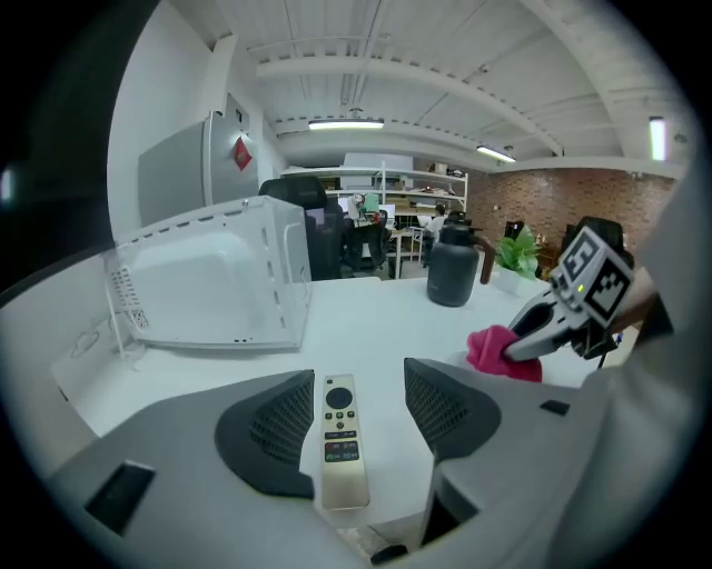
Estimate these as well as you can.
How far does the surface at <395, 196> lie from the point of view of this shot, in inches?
Around 120.2 inches.
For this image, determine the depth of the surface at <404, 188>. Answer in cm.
Roughly 310.9 centimeters.
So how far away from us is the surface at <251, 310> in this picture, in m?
The surface at <251, 310> sits about 0.236 meters away.
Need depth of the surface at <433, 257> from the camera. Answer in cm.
It's roughly 44.4 centimeters from the lens.
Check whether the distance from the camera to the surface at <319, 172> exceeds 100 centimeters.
Yes
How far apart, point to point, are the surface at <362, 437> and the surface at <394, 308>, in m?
Roughly 0.312 meters in a straight line.
